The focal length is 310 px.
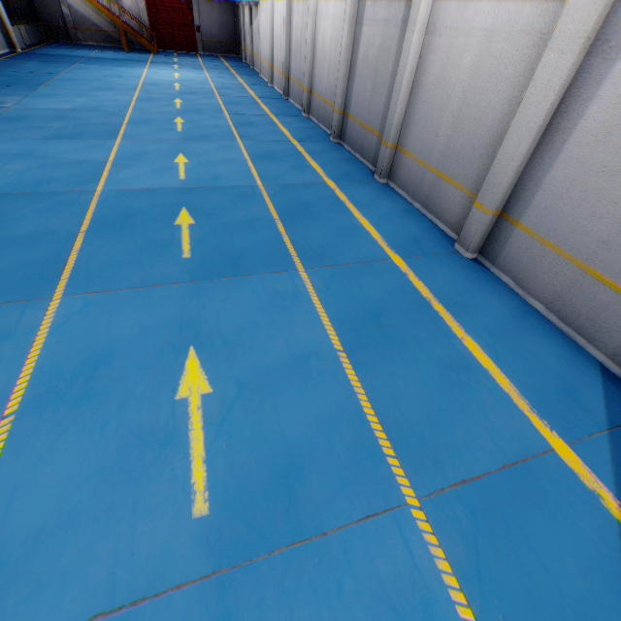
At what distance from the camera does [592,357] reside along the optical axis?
190 inches

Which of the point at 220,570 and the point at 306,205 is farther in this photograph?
the point at 306,205

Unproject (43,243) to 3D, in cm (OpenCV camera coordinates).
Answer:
(-493, -124, 572)

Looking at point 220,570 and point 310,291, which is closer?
point 220,570

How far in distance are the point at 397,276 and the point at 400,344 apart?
5.85 ft

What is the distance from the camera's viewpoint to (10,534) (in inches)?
105

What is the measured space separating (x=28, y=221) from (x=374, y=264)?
694 cm

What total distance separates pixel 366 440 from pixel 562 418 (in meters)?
2.63

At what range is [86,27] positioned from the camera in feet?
88.2

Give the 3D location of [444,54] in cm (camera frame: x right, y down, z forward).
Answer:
(291, -553, 671)

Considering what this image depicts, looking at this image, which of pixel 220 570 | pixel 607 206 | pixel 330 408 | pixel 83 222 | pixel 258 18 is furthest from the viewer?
pixel 258 18

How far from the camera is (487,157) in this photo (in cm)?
609

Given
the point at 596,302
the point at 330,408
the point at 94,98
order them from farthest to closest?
1. the point at 94,98
2. the point at 596,302
3. the point at 330,408

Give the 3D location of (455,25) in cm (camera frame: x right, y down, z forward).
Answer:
(297, -583, 635)

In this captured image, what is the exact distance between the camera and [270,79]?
786 inches

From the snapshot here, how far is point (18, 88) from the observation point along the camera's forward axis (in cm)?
1389

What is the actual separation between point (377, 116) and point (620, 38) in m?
6.23

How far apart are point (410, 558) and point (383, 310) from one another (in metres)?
3.31

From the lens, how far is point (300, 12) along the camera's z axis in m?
14.0

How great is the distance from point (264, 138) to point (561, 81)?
9531 mm

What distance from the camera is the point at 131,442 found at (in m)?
3.30

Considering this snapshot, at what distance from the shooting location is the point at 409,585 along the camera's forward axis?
2654 millimetres

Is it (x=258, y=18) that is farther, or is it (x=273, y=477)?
(x=258, y=18)
